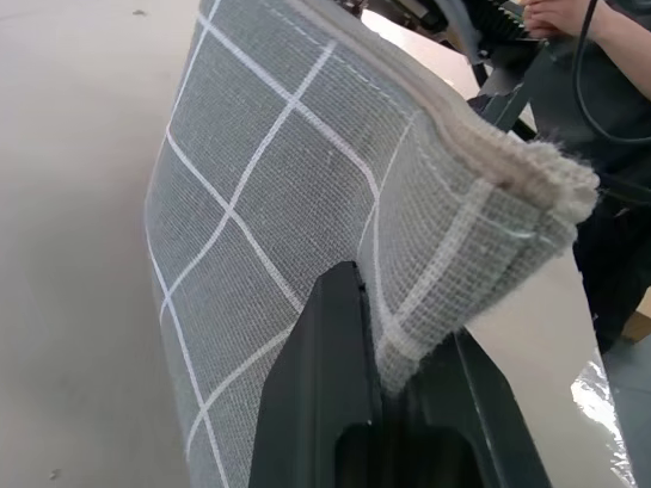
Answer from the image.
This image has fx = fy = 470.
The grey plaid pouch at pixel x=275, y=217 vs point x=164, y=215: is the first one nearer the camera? Yes
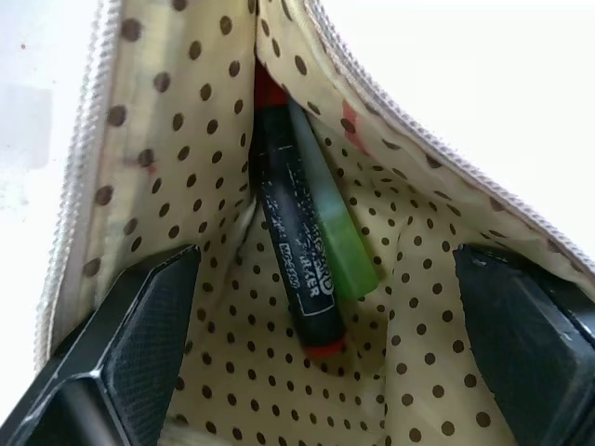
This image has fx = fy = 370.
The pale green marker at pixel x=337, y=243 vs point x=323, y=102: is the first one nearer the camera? No
